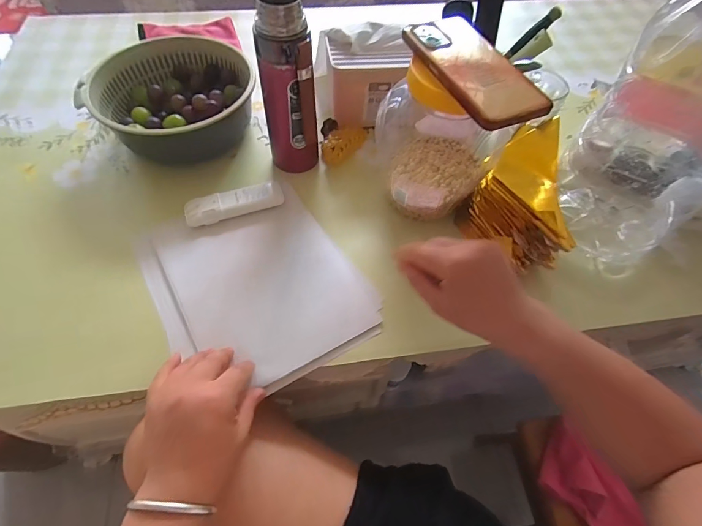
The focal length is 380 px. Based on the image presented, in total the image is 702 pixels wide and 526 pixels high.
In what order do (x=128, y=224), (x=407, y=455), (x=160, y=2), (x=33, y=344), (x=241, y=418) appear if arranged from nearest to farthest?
(x=241, y=418), (x=33, y=344), (x=128, y=224), (x=407, y=455), (x=160, y=2)

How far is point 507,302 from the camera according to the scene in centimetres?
31.8

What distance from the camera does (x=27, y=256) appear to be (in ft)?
1.584

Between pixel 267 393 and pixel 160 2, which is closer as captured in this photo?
pixel 267 393

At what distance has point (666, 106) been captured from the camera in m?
0.475

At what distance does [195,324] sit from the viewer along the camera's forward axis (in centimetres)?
42.0

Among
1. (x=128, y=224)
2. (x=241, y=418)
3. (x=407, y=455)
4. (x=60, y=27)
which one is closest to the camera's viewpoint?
(x=241, y=418)

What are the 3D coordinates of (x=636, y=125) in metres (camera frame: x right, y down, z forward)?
(0.401, -0.193, 0.534)

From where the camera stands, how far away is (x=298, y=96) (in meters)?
0.460

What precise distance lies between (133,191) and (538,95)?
0.525 meters

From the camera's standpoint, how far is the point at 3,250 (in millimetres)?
473

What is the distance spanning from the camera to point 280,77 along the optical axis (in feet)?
1.443

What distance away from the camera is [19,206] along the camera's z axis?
0.511 metres

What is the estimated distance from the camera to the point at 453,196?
482mm

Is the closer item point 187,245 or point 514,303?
point 514,303

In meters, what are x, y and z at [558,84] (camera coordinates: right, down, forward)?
(0.304, -0.260, 0.556)

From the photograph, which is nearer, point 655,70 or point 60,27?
point 655,70

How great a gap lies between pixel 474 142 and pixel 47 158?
61.4 centimetres

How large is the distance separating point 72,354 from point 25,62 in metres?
0.571

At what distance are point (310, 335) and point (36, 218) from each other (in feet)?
1.324

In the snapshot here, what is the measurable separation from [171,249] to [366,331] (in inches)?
10.23

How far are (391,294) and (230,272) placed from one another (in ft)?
0.639

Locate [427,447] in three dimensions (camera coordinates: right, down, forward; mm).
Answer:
(191, 461, 942)
